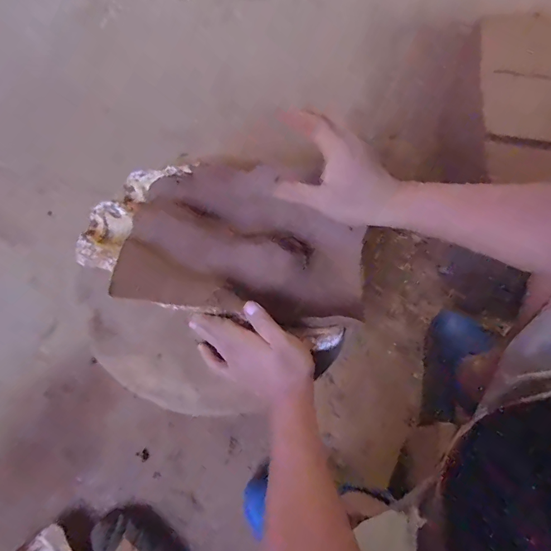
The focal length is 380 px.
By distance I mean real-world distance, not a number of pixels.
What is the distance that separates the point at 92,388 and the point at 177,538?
308mm

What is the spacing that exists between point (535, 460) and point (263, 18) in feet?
4.931

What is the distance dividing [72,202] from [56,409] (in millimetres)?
480

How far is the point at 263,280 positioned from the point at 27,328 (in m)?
0.571

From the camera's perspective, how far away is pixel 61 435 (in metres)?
0.696

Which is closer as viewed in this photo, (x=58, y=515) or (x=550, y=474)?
(x=550, y=474)

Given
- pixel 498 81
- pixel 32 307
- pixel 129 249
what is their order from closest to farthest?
pixel 129 249, pixel 32 307, pixel 498 81

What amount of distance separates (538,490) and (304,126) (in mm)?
1304

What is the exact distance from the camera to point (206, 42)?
1.369 m

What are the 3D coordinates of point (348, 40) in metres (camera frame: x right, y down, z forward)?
(0.262, -0.845, 1.352)

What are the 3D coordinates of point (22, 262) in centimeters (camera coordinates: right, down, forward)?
(-56.3, -2.9, 83.4)

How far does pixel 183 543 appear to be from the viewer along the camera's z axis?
62.1cm

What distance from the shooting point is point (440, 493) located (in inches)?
16.11

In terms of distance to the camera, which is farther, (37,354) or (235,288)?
(37,354)

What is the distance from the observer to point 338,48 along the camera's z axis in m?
1.373

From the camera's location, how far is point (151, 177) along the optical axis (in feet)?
1.732

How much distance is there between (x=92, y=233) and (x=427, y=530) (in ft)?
1.684

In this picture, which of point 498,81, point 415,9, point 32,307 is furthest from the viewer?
point 415,9

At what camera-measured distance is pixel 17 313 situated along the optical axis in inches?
30.52

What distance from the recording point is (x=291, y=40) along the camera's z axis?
138.4 centimetres

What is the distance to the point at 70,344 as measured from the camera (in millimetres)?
758

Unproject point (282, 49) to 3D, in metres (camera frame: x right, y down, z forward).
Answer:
(0.026, -0.845, 1.405)

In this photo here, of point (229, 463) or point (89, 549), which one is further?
point (229, 463)
